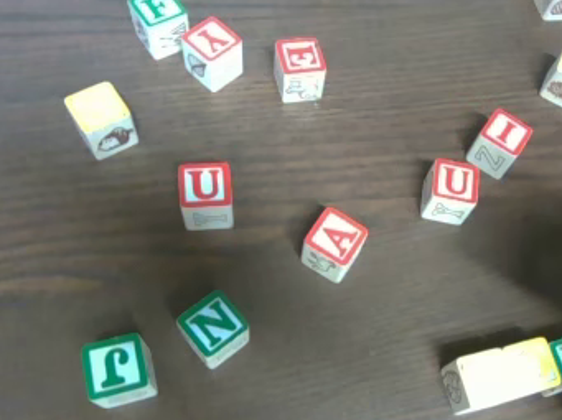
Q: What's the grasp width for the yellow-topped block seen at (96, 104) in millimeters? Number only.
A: 31
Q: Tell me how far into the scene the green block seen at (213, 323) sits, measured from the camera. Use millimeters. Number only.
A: 289
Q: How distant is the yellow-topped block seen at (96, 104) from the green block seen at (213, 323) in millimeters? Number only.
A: 157
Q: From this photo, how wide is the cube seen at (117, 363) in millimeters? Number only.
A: 32
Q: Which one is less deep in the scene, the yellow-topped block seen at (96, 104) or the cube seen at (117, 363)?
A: cube
